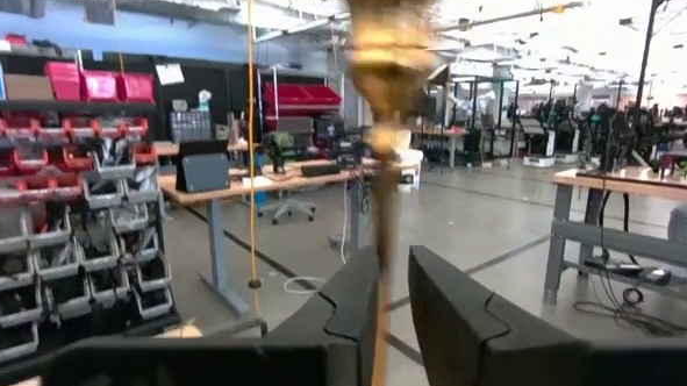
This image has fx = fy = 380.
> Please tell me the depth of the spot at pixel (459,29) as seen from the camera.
5.66 metres
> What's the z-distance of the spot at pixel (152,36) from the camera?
4.48 metres
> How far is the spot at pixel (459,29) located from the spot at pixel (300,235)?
4.16 metres
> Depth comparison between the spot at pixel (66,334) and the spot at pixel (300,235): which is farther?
the spot at pixel (300,235)
